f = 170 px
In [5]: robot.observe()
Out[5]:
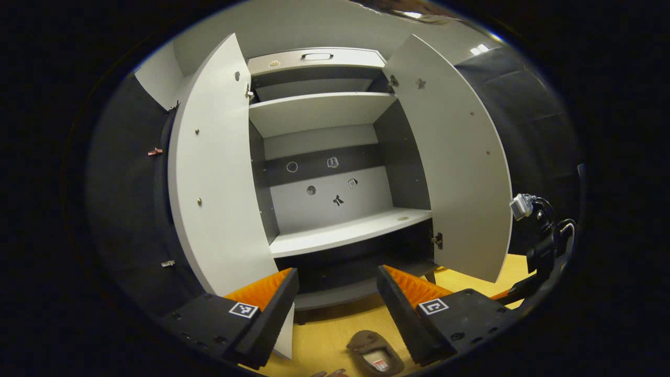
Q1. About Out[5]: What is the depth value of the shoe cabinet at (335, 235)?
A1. 0.452 m.

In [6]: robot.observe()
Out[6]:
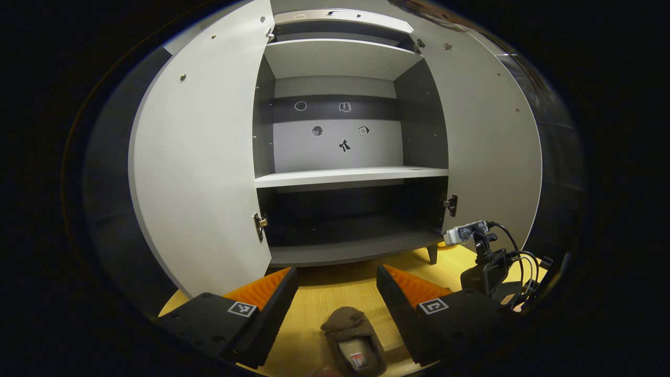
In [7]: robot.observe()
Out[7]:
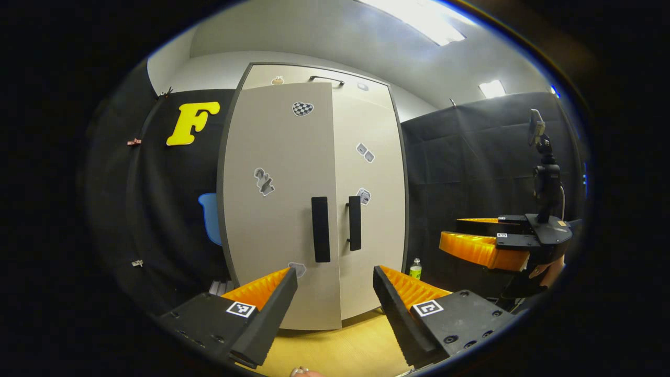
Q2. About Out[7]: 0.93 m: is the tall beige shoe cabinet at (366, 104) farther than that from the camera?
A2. No.

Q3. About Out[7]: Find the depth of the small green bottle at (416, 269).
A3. 0.727 m.

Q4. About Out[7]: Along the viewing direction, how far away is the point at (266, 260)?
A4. 0.265 m.

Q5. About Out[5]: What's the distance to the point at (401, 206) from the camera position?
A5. 0.638 m.

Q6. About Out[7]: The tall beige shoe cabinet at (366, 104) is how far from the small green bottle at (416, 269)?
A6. 0.897 m.

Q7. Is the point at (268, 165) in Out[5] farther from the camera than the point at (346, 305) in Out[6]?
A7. Yes.

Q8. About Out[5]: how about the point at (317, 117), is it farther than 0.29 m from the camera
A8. Yes.

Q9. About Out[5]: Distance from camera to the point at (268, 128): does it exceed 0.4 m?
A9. Yes.

